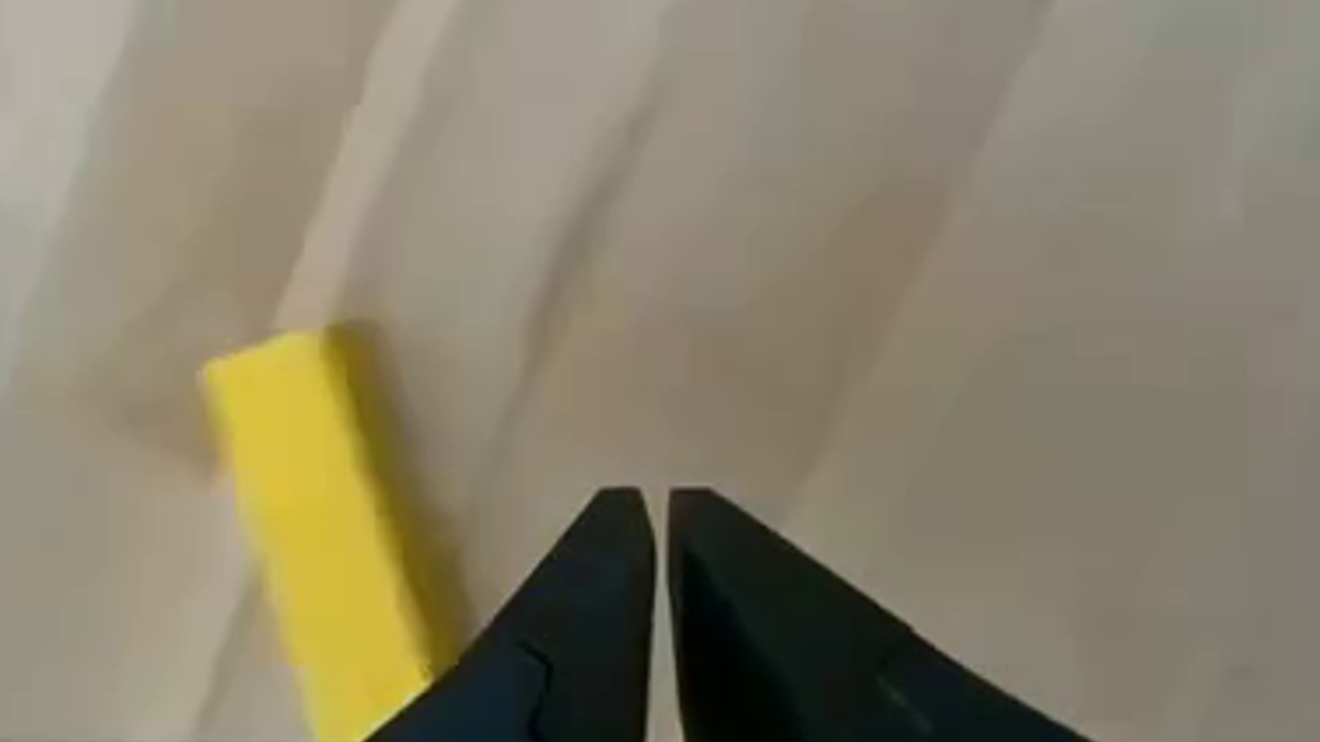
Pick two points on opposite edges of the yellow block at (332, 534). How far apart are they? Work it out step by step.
Actual size ≈ 2.6 cm
Edge pixels: (261, 558), (404, 511)
Size in the image = sqrt((404 - 261)^2 + (558 - 511)^2) = 151 px
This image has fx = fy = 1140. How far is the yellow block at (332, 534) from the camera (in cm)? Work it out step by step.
Depth = focal length * actual size / size in the image = 1140 * 2.6 / 151 = 19.6 cm
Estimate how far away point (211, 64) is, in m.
0.197
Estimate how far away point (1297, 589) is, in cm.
16.0
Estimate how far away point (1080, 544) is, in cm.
16.7
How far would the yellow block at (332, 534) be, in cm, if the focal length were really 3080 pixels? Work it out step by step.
Depth = focal length * actual size / size in the image = 3080 * 2.6 / 151 = 53.0 cm
